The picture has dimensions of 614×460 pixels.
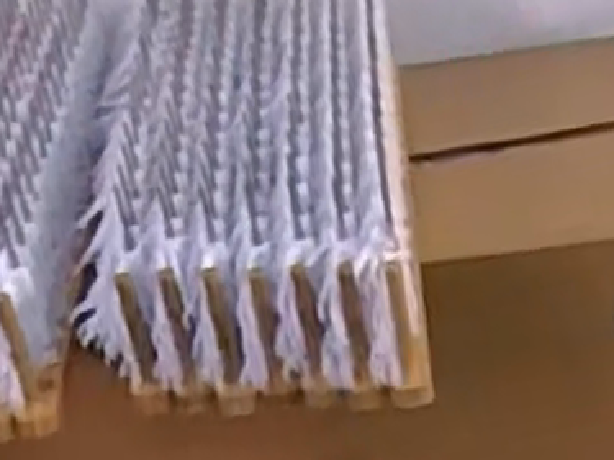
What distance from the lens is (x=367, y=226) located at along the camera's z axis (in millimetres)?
834

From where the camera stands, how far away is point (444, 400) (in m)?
1.064

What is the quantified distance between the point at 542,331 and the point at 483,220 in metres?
0.124

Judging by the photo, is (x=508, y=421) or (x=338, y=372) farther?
(x=508, y=421)

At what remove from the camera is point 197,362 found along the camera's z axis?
0.834 metres

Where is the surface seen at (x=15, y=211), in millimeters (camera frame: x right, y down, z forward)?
(-205, -13, 898)

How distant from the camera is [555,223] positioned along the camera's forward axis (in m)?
1.068

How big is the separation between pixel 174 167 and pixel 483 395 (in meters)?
0.339

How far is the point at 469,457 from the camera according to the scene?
1092 millimetres

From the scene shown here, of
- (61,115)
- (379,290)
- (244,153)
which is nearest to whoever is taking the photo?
(379,290)

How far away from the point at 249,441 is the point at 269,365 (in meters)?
0.310

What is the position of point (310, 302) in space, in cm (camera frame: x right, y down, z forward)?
(0.3, 4.5, 79.3)

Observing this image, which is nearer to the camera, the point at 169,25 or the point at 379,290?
the point at 379,290

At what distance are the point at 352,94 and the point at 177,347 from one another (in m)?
0.244

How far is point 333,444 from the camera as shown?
3.675 feet

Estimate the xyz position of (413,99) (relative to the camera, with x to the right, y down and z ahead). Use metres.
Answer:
(0.097, -0.119, 1.118)

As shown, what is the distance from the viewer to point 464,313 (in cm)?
100.5

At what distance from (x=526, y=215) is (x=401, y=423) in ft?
0.697

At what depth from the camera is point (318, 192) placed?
854mm

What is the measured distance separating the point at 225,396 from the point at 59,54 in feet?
1.270

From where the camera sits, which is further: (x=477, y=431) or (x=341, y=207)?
(x=477, y=431)

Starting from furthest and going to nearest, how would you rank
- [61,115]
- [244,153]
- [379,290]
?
1. [61,115]
2. [244,153]
3. [379,290]

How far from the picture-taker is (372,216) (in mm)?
840
